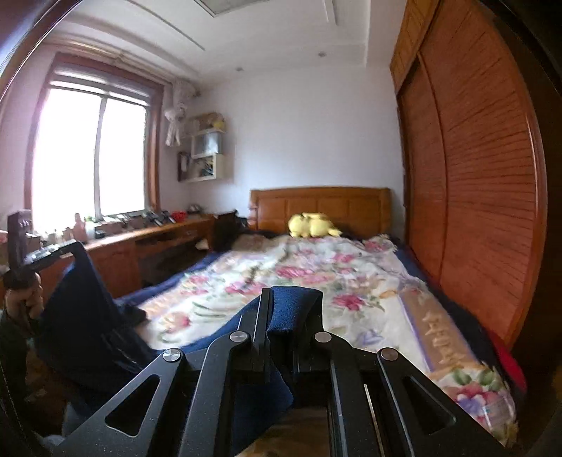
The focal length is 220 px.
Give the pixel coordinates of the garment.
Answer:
(81, 316)

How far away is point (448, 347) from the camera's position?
0.385 m

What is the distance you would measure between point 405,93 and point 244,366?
1795 millimetres

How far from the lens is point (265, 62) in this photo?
5.542 feet

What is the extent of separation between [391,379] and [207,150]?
7.275 feet

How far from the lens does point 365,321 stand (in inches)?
25.46

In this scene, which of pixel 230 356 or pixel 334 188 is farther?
pixel 334 188

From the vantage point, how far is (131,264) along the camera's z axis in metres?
1.222

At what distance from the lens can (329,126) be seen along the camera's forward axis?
1.782 m

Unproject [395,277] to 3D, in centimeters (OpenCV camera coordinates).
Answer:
(51.4, 16.8, 84.6)

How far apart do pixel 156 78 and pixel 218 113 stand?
0.808 m

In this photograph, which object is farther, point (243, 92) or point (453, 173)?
point (243, 92)

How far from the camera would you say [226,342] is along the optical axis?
0.238 ft

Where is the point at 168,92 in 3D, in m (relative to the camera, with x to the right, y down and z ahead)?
(-1.076, -1.466, 1.669)

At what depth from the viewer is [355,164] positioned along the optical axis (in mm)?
1776

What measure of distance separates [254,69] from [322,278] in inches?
83.47

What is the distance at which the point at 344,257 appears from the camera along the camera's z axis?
1330 mm
